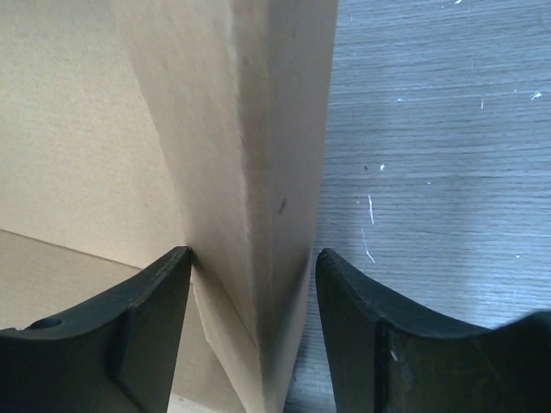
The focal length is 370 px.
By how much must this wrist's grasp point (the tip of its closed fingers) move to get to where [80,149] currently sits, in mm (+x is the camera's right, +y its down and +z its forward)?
(-79, -46, 17)

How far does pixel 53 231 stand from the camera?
22.0cm

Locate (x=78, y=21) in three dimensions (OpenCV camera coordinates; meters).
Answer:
(-0.068, -0.064, 0.125)

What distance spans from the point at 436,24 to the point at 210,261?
19.7 cm

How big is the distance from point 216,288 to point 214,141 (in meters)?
0.07

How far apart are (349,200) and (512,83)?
10.7 centimetres

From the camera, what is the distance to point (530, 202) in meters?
0.20

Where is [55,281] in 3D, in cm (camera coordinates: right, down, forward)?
(-13.1, 4.5, 21.3)

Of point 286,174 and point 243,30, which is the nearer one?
point 243,30

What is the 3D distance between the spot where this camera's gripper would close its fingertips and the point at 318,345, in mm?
88

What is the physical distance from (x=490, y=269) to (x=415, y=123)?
0.09m

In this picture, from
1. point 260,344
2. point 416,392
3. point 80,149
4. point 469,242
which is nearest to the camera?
point 416,392

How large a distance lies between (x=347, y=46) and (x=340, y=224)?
0.11 metres

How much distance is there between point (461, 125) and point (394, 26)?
0.07 meters

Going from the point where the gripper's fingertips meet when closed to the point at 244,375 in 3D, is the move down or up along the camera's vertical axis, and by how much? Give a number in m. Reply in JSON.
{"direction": "down", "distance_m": 0.049}

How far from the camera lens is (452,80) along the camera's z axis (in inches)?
8.48

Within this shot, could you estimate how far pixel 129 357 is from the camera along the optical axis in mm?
78

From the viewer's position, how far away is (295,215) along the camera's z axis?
4.16 inches

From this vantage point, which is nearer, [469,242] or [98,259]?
[469,242]

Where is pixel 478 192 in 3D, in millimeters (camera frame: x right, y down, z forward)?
(107, -7, 202)

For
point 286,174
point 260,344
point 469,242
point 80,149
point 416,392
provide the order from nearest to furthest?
point 416,392, point 286,174, point 260,344, point 80,149, point 469,242

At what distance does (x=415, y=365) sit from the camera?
5.7 centimetres

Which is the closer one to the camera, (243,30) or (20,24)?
(243,30)

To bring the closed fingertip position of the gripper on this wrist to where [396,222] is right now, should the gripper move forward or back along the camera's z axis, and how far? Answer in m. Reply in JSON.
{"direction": "forward", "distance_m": 0.060}

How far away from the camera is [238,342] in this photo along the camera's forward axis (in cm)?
13.6

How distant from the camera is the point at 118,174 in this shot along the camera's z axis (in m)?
0.17

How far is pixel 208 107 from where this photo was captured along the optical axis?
83mm
